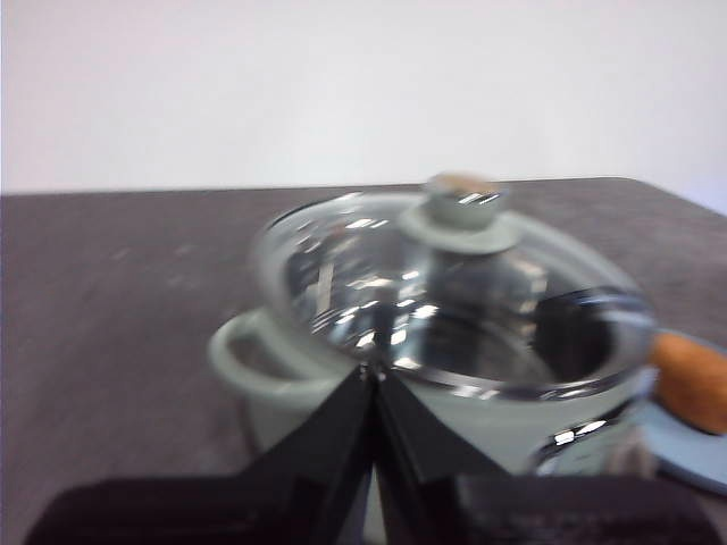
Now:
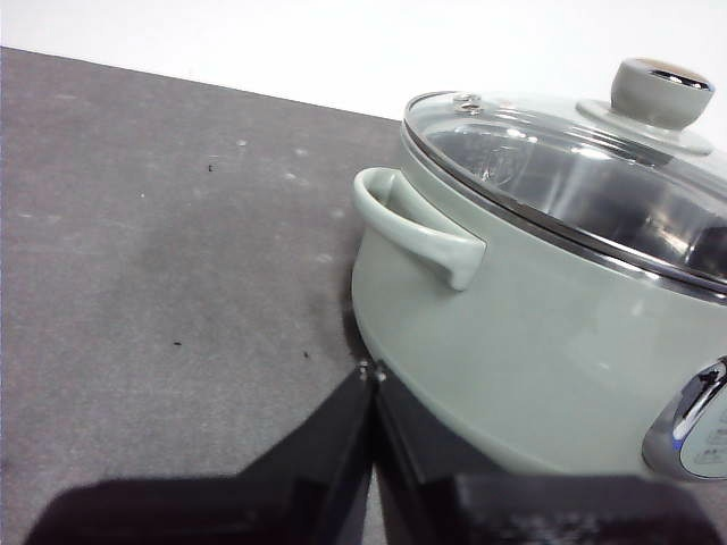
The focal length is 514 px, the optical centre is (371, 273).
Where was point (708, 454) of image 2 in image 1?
hidden
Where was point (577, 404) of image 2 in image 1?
hidden
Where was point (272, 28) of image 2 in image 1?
[130, 127]
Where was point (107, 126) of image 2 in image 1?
out of view
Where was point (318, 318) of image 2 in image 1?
[220, 441]
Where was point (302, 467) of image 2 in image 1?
on the gripper
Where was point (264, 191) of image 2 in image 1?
[149, 308]
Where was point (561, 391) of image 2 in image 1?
hidden
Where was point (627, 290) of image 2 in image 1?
[454, 408]
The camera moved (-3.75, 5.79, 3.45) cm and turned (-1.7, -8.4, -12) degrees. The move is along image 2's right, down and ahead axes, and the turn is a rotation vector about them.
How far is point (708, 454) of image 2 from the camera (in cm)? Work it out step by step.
In image 1: hidden, so can't triangulate
Depth ~ 22.9 cm
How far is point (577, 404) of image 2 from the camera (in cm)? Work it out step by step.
In image 1: hidden, so can't triangulate
Depth ~ 21.9 cm
